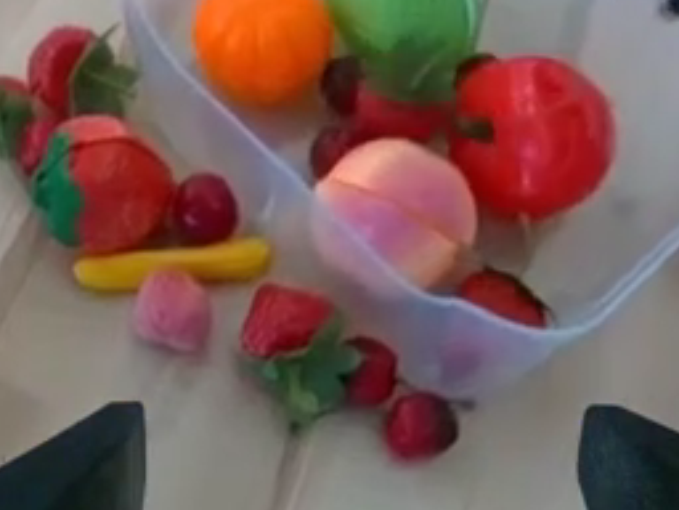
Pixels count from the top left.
Input: For a narrow frame that holds only half the photo, left or right, which half should go in so the big strawberry @ column 102, row 179 is excluded?
Output: right
Input: Would you advise leaving a bigger empty area for the big strawberry @ column 102, row 179 than for the red fruit @ column 202, row 211 on a desk?
Output: yes
Input: Which of the big strawberry @ column 102, row 179 or the red fruit @ column 202, row 211 would a compact lightbox more easily hold for photographing?
Output: the red fruit
